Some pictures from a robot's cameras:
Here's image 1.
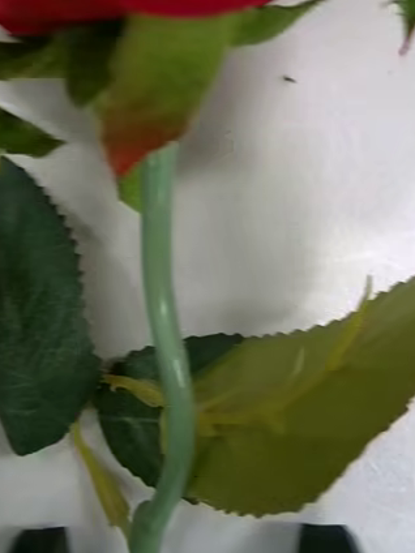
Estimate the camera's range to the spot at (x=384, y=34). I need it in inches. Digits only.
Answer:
4.2
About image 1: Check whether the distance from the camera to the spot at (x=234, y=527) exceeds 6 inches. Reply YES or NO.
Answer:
NO
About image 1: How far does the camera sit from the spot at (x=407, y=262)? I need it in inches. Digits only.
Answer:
4.2
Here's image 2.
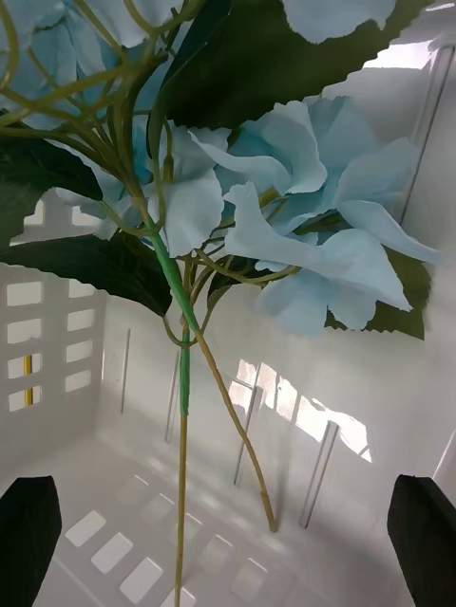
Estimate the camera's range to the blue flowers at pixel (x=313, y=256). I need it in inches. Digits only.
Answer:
4.4
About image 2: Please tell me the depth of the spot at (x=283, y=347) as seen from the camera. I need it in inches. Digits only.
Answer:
8.3
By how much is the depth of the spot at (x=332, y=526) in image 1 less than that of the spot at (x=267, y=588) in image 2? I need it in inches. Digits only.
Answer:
4.6
